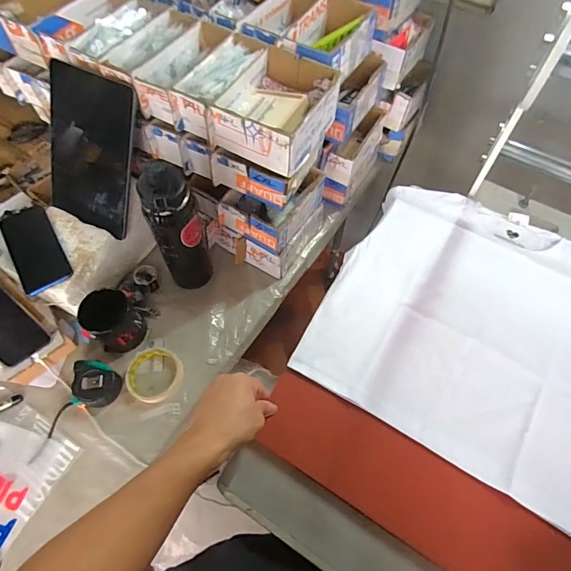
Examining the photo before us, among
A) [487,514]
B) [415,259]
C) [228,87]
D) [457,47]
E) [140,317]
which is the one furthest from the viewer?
[457,47]

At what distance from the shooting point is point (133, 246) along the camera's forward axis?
797 mm

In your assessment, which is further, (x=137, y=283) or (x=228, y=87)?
(x=137, y=283)

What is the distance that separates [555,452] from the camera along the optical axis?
517 mm

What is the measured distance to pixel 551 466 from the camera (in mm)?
510

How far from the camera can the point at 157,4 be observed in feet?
2.40

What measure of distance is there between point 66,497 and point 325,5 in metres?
0.92

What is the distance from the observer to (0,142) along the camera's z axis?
1.03 meters

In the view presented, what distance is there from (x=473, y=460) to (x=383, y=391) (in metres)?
0.14

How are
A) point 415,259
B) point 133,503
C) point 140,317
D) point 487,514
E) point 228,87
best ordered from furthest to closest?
1. point 140,317
2. point 415,259
3. point 228,87
4. point 487,514
5. point 133,503

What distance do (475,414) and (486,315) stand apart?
6.24 inches

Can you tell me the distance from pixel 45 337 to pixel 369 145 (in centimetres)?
71.3

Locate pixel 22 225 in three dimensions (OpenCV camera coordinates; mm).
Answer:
(-489, -111, 753)

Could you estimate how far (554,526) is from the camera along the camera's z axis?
1.569 ft

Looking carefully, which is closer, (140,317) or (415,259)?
(415,259)

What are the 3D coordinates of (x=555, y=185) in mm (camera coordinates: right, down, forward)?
(654, -242, 983)

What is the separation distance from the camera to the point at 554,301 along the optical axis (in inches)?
24.85

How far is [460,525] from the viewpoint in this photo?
49.1cm

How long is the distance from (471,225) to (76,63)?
71.1 centimetres

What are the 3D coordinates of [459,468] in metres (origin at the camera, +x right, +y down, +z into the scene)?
(0.221, 0.232, 0.514)

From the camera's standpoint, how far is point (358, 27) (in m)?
0.66

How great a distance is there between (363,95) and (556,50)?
35.8 cm

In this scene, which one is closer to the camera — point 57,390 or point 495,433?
point 495,433
